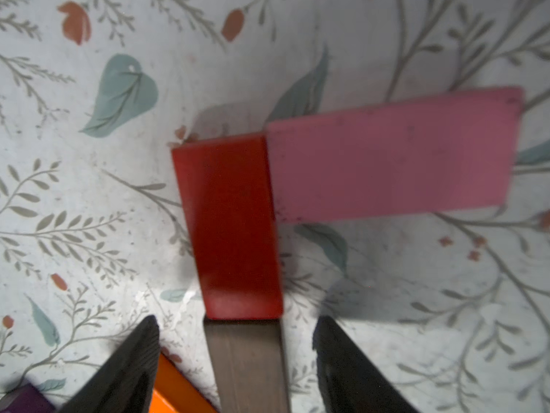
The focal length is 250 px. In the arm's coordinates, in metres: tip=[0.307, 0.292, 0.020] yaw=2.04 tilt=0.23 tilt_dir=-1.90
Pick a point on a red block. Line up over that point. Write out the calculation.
Red block: at (220, 166)
Where the gripper would land: (242, 330)
Error right in the image ≈ -0.006 m
Error up in the image ≈ 0.060 m
Image right, in the arm's axes = (cos(yaw), sin(yaw)) = (cos(2.04), sin(2.04)) = (-0.452, 0.892)
Image up, in the arm's axes = (-sin(yaw), cos(yaw)) = (-0.892, -0.452)
Move = error right × image right + error up × image up = -0.006 × (-0.452, 0.892) + 0.060 × (-0.892, -0.452) = (-0.051, -0.032) m
Target = tip + move = (0.307, 0.292) + (-0.051, -0.032) = (0.256, 0.260) m
Distance to move = √((-0.051)² + (-0.032)²) = 0.060 m
Lined up before moving (within 0.02 m)? 0.060 ≥ 0.02, so no
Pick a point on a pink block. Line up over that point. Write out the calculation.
Pink block: at (417, 156)
Where the gripper would land: (242, 330)
Error right in the image ≈ 0.046 m
Error up in the image ≈ 0.065 m
Image right, in the arm's axes = (cos(yaw), sin(yaw)) = (cos(2.04), sin(2.04)) = (-0.452, 0.892)
Image up, in the arm's axes = (-sin(yaw), cos(yaw)) = (-0.892, -0.452)
Move = error right × image right + error up × image up = 0.046 × (-0.452, 0.892) + 0.065 × (-0.892, -0.452) = (-0.079, 0.012) m
Target = tip + move = (0.307, 0.292) + (-0.079, 0.012) = (0.228, 0.304) m
Distance to move = √((-0.079)² + 0.012²) = 0.080 m
Lined up before moving (within 0.02 m)? 0.080 ≥ 0.02, so no
